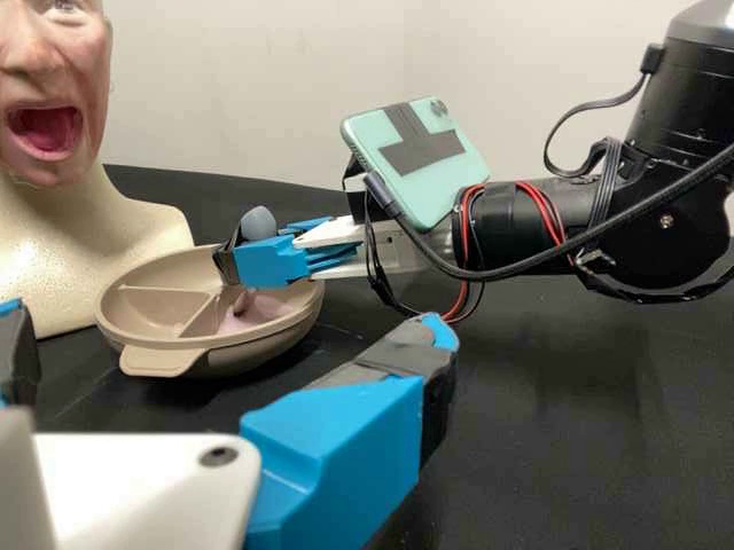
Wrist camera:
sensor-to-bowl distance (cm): 34.4
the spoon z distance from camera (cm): 36.6
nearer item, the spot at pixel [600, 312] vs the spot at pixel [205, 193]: spot at pixel [600, 312]
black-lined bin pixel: no black-lined bin in this image
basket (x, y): not in this picture
